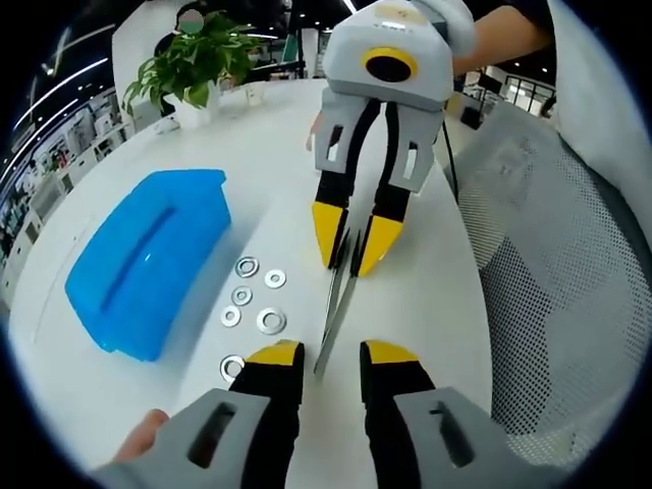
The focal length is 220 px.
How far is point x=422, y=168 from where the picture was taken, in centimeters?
~12.5 cm

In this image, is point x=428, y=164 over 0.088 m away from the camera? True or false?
true

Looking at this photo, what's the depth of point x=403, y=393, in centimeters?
~6.4 cm

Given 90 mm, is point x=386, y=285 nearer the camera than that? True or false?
false

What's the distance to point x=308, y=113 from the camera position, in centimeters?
~46.6 cm

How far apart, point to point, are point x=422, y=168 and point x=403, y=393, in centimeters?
~12.7 cm

